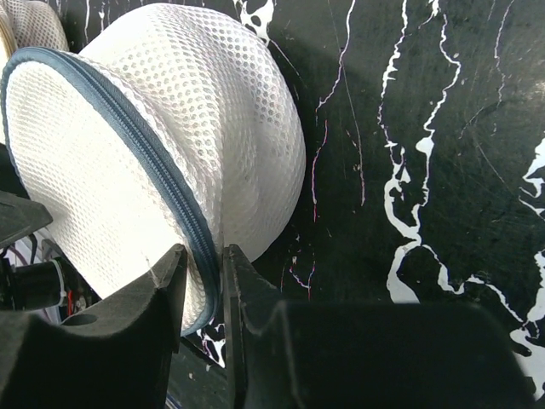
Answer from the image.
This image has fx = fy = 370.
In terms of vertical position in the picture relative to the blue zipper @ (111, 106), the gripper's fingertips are further down.
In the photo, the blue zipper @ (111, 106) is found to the left of the gripper.
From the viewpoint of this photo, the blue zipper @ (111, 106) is 13 cm away.
